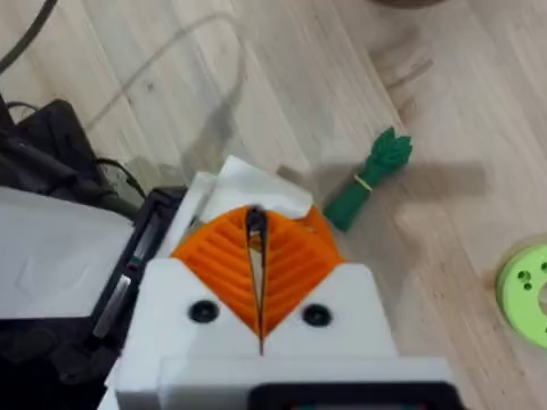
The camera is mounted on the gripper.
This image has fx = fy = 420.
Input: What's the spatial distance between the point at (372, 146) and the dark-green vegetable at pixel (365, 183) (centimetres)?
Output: Roughly 4.2 cm in a straight line.
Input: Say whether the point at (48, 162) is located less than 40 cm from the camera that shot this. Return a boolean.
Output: true
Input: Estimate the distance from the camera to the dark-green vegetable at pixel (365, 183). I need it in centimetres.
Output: Maybe 36.8 cm.
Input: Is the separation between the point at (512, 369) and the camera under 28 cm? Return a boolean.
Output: false
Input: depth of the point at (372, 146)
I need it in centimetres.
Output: It's about 38.8 cm away.
